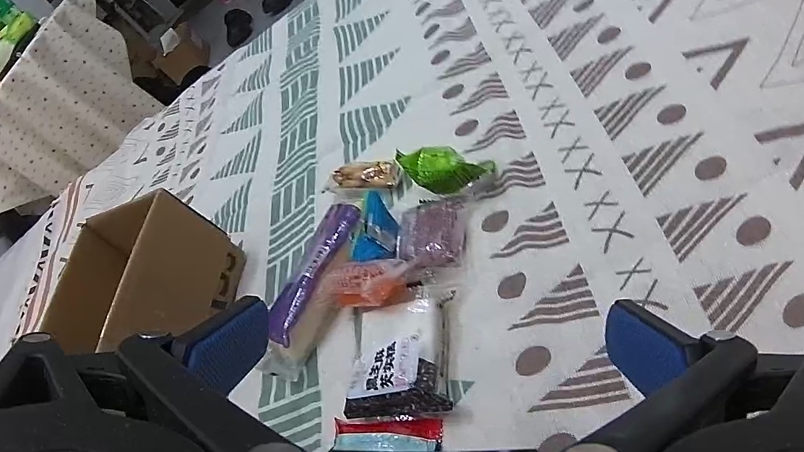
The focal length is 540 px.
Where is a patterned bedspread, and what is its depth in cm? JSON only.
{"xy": [735, 125], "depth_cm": 25.6}
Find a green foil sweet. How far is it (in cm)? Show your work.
Location: (441, 170)
Endpoints: (404, 170), (494, 170)
Apparent size = 494 - 404 = 90 px
True size: about 5.6 cm
Depth = focal length * true size / apparent size = 540 * 5.6 / 90 = 33.6 cm
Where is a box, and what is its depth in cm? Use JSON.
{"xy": [149, 265], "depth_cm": 33.6}
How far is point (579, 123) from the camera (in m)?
0.325
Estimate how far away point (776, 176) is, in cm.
22.5
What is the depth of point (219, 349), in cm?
10.6
